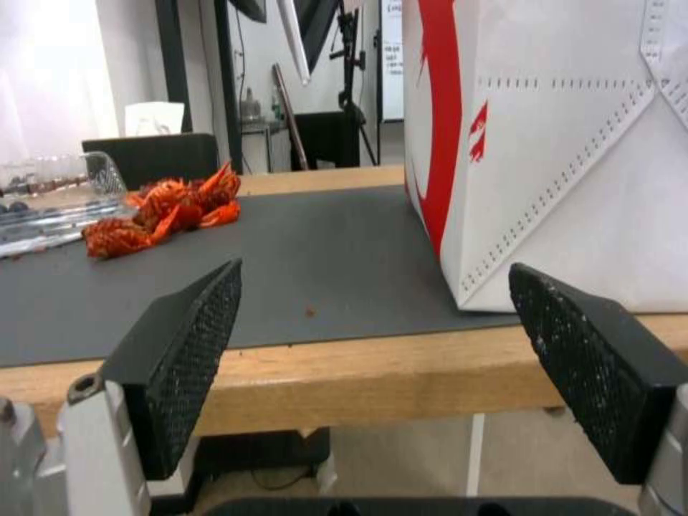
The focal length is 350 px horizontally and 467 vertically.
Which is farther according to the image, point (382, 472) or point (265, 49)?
point (265, 49)

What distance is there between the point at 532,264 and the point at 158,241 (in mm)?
357

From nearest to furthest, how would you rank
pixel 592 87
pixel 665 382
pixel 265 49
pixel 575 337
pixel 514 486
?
1. pixel 665 382
2. pixel 575 337
3. pixel 592 87
4. pixel 514 486
5. pixel 265 49

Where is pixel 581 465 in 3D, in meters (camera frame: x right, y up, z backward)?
(0.774, -0.513, -1.142)

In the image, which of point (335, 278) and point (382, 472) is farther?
point (382, 472)

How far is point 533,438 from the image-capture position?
1235 millimetres

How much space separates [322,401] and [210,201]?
0.332 meters

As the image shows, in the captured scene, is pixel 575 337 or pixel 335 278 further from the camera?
pixel 335 278

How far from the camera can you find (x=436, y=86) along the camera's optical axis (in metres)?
0.227

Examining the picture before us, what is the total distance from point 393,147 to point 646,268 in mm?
2545

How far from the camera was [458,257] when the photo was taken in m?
0.196

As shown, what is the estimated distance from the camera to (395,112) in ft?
8.113

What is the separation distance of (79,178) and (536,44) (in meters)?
0.614

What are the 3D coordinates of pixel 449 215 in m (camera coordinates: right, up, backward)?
(0.062, 0.019, -0.209)

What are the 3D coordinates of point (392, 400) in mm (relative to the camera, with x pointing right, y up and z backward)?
(22, -53, -171)

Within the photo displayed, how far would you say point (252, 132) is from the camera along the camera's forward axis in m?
1.824

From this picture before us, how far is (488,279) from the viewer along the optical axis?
191 millimetres

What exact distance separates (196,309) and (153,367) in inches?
0.77

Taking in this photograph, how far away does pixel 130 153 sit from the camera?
693 millimetres

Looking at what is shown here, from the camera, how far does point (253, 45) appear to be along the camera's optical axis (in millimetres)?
2596

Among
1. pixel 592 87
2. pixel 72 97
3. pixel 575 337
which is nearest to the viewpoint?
pixel 575 337

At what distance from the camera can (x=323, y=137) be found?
270.1 centimetres

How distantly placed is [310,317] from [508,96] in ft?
0.465
